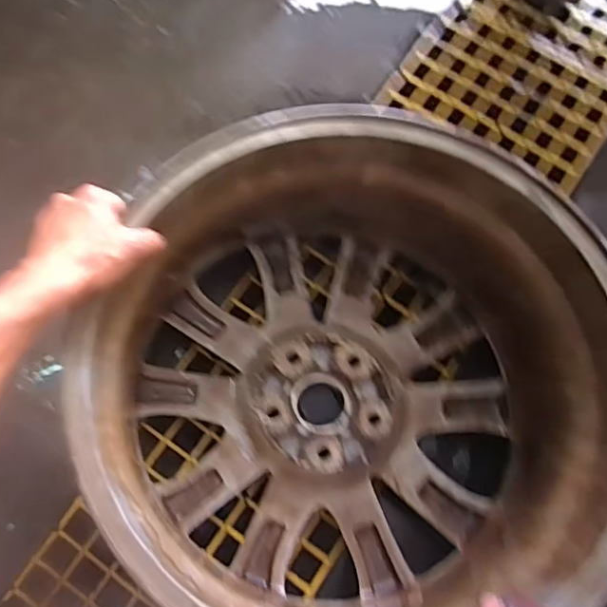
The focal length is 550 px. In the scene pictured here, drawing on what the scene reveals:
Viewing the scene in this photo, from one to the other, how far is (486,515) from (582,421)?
0.136 metres

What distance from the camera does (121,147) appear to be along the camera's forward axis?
763 millimetres

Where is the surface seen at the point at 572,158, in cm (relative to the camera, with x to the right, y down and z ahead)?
(33.3, -17.9, 82.0)

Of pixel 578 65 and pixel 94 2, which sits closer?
pixel 94 2

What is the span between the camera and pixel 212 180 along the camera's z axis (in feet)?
1.773

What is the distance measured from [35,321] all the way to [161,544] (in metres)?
0.209

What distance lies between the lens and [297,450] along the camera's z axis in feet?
1.906

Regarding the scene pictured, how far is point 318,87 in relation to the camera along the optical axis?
2.713 feet

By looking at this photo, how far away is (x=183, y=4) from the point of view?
2.696 ft

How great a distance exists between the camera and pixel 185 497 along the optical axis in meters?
0.547

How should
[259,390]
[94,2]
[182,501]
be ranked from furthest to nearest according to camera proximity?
[94,2] → [259,390] → [182,501]

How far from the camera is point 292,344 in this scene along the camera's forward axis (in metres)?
0.620

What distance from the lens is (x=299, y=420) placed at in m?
0.593

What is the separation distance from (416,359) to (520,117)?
0.386 metres

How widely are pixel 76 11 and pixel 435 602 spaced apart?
2.849ft

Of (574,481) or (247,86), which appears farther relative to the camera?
(247,86)

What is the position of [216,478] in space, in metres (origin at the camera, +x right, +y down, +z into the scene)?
(-0.098, 0.191, 0.568)

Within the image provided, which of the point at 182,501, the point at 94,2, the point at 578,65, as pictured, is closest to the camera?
the point at 182,501

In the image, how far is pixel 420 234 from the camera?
0.669 metres

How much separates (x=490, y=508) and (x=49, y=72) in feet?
2.532

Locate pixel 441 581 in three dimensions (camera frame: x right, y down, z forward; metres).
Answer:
(0.135, 0.287, 0.565)

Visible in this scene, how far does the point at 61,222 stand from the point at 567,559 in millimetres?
480

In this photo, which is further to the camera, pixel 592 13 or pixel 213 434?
pixel 592 13
